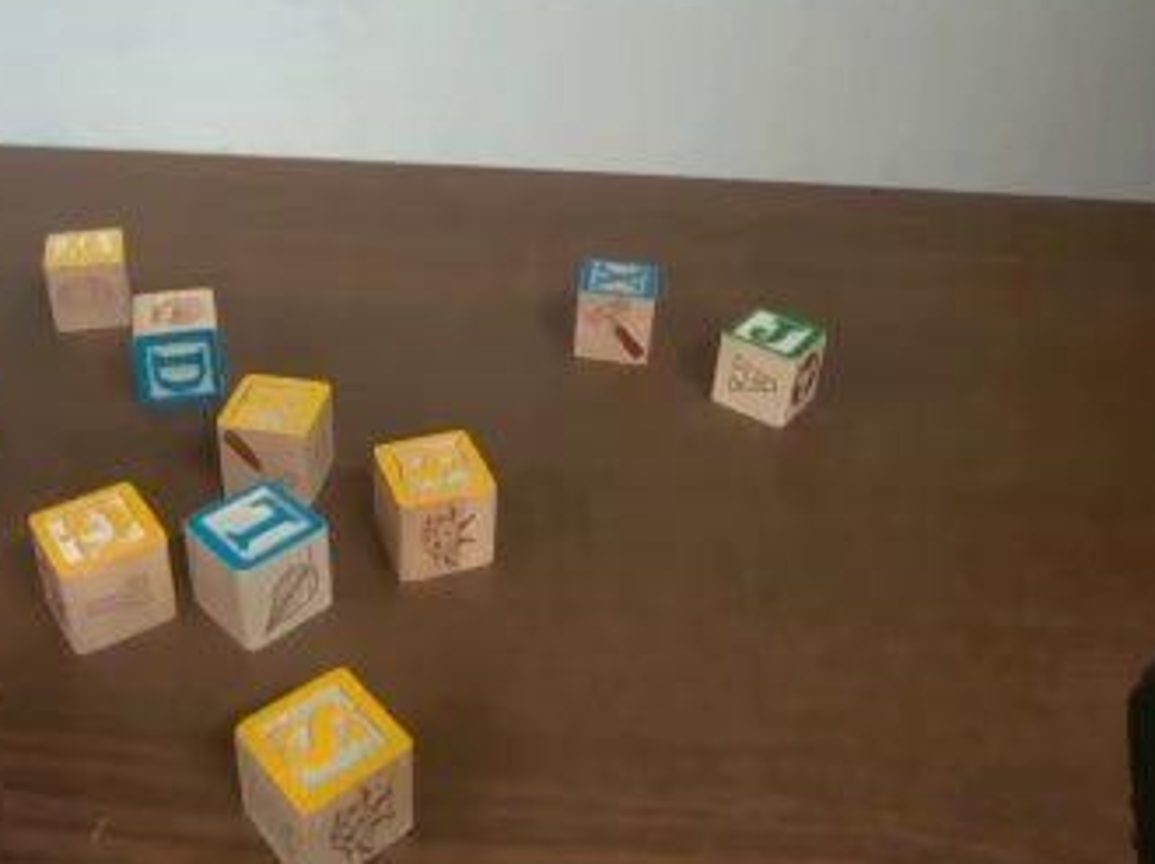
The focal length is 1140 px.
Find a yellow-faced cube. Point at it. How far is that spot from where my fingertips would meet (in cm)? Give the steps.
Where the fingertips would meet: pixel (495, 717), depth: about 9.5 cm
Yellow-faced cube: pixel (323, 746), depth: about 25.7 cm
Forward = object depth - fingertip depth = 25.7 - 9.5 = 16.2 cm
Right of the fingertips: about -3.9 cm
Down from the fingertips: about 6.6 cm
Straight-line distance = sqrt(forward^2 + right^2 + down^2) = sqrt(16.2^2 + (-3.9)^2 + 6.6^2) = 17.9 cm
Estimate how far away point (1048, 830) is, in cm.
28.3
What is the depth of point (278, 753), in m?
0.255
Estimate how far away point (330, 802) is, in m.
0.247
